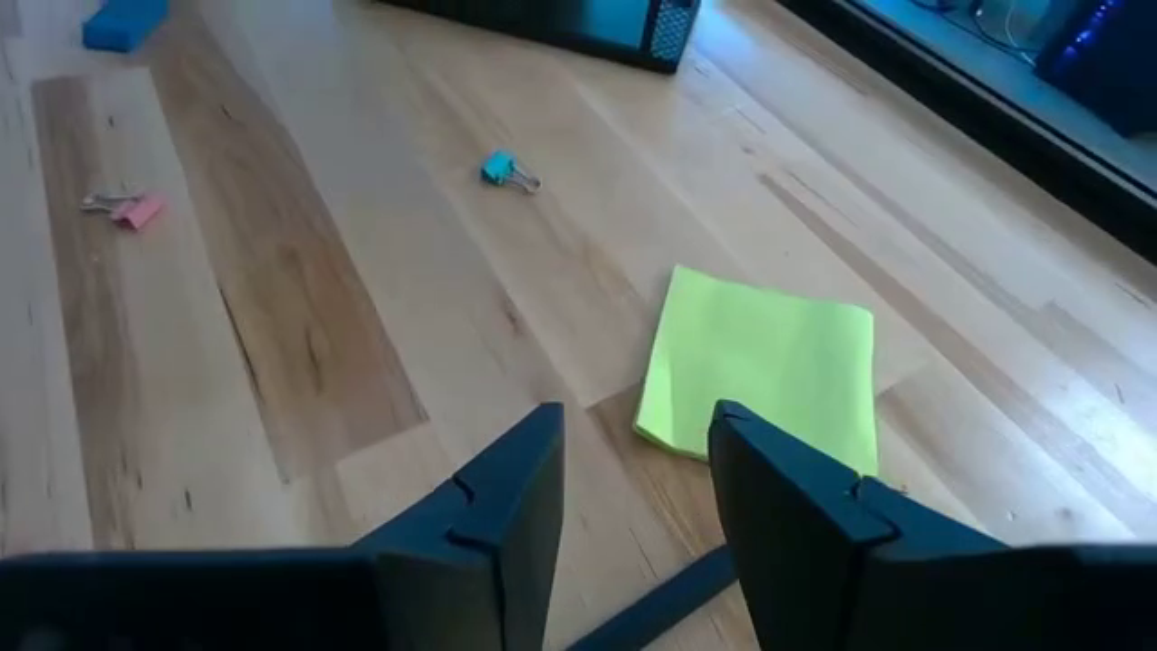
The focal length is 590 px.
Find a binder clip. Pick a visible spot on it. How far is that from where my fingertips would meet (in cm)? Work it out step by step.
Where the fingertips would meet: at (648, 428), depth ≈ 10.9 cm
Binder clip: at (503, 172), depth ≈ 24.8 cm
Forward = object depth - fingertip depth = 24.8 - 10.9 = 13.9 cm
Right of the fingertips ≈ -4.7 cm
Down from the fingertips ≈ -8.3 cm
Distance = √(forward² + right² + down²) = √(13.9² + (-4.7)² + (-8.3)²) = 16.9 cm
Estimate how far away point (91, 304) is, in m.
0.190
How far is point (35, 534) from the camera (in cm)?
14.8
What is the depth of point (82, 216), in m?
0.211
